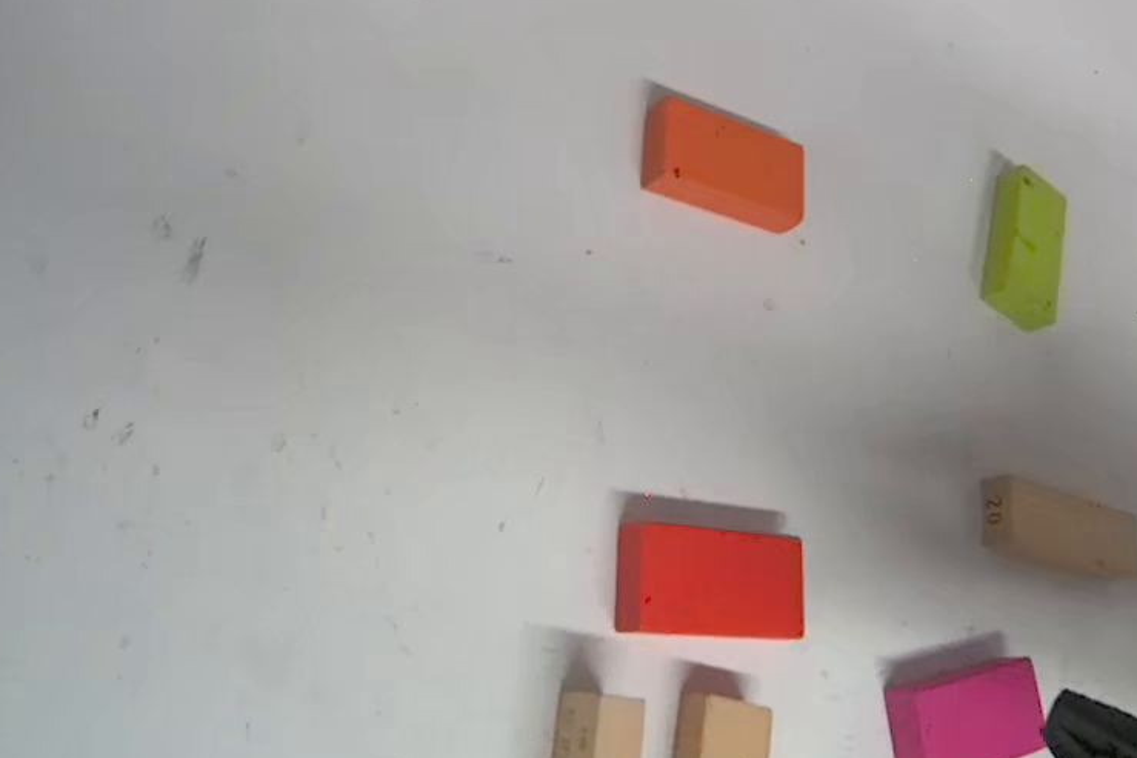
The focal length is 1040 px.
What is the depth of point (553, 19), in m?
0.356
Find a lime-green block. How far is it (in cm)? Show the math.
Pixel: (1028, 206)
Opposite edges: (1016, 324), (1034, 172)
Size in the image = √((1034 - 1016)² + (324 - 172)²) = 153 px
Actual size ≈ 6.4 cm
Distance from the camera = focal length · actual size / size in the image = 1040 · 6.4 / 153 = 43.5 cm
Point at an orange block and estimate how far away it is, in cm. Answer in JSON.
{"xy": [720, 168], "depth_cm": 35.7}
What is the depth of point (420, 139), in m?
0.317
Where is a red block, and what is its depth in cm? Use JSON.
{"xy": [720, 585], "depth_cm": 31.3}
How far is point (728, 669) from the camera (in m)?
0.323
